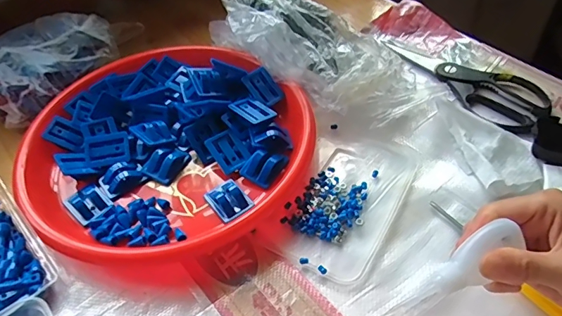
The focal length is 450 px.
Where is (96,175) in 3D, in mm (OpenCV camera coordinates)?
(-193, 18, 470)

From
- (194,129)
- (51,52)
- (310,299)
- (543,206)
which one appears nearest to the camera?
(543,206)

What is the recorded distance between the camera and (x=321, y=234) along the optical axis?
15.90 inches

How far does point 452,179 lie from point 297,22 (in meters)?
0.263

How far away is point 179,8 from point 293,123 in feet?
1.193

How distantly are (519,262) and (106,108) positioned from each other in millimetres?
435

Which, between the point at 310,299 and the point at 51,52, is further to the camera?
the point at 51,52

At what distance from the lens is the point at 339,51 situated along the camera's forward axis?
0.495 metres

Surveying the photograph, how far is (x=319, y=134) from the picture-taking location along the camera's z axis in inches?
19.98

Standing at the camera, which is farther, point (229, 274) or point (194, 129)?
point (194, 129)

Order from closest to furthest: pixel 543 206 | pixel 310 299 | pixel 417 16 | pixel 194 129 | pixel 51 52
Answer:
pixel 543 206
pixel 310 299
pixel 194 129
pixel 51 52
pixel 417 16

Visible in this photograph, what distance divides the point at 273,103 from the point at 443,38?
0.259 meters

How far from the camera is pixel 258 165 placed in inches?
17.86

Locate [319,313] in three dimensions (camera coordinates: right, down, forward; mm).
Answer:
(31, 126, 359)

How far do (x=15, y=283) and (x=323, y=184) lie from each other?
0.282 metres

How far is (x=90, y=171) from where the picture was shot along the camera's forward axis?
18.30 inches

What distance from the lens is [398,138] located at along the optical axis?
47.3cm

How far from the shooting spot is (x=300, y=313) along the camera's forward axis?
36.2 cm

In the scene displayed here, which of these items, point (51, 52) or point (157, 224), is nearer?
point (157, 224)

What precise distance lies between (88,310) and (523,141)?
44.4 centimetres

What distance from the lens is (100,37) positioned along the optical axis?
0.598 m

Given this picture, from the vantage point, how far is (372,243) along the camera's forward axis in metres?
0.403

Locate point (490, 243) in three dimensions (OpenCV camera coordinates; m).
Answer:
(0.132, 0.054, 0.277)
